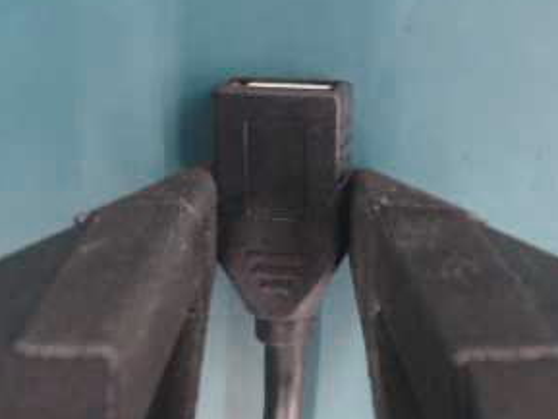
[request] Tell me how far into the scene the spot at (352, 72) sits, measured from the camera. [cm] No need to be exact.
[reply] 16 cm.
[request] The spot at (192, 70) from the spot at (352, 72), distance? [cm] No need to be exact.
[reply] 2 cm.
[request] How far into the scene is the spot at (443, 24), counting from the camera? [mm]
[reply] 158 mm.
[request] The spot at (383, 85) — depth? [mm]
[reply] 161 mm.
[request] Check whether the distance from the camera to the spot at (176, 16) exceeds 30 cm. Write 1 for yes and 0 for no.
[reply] 0
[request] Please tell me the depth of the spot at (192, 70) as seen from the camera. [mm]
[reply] 161 mm.
